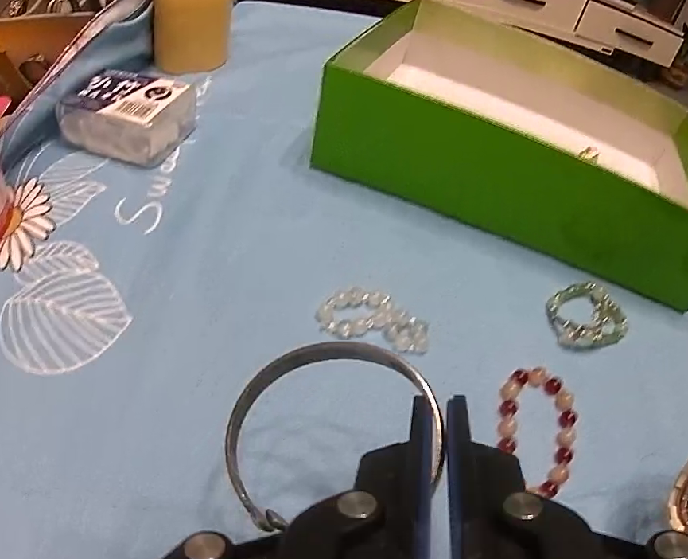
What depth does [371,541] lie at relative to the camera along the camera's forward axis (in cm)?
7.4

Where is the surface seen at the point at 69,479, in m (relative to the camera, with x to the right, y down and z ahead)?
(-0.113, 0.077, 0.161)

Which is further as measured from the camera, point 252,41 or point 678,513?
point 252,41

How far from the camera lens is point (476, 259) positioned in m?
0.274

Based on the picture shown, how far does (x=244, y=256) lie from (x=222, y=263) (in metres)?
0.013

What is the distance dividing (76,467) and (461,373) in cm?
17.7

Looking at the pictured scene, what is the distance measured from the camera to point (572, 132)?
40.4 centimetres

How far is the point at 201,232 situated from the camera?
0.256 meters

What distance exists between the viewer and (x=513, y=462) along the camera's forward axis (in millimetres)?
92

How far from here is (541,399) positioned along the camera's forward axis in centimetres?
21.6

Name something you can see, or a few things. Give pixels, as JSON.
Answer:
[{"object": "thin silver bangle", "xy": [309, 418]}]

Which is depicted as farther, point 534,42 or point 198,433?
point 534,42

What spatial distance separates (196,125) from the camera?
319 millimetres

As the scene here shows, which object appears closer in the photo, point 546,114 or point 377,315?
point 377,315

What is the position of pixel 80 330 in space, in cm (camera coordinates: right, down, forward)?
(-12.5, 2.3, 20.6)

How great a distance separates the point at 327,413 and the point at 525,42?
0.355 metres

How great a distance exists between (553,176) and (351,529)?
0.229 m

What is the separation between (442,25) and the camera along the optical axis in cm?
39.2
